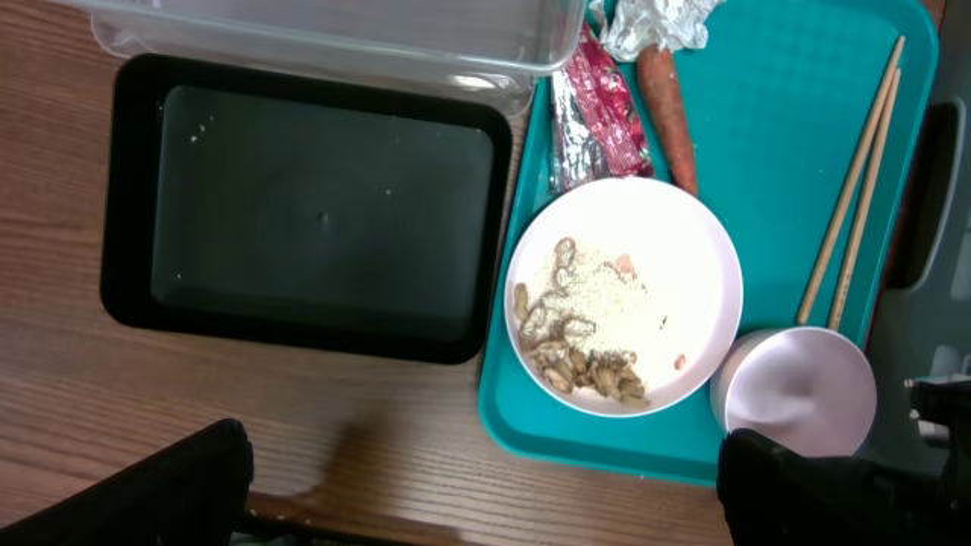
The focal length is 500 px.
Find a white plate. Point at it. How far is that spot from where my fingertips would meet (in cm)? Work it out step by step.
Where the fingertips would meet: pixel (482, 448), depth ~ 9.5 cm
White plate: pixel (631, 217), depth ~ 38.3 cm
Forward = object depth - fingertip depth = 38.3 - 9.5 = 28.8 cm
Right of the fingertips ~ 11.3 cm
Down from the fingertips ~ -7.8 cm
Total distance = sqrt(forward**2 + right**2 + down**2) = sqrt(28.8**2 + 11.3**2 + (-7.8)**2) = 31.9 cm
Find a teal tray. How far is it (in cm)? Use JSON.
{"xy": [780, 84], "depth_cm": 38.9}
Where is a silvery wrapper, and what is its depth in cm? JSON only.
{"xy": [662, 23], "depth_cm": 34.9}
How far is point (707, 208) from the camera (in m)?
0.370
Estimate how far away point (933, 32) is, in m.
0.379
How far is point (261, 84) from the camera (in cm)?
35.9
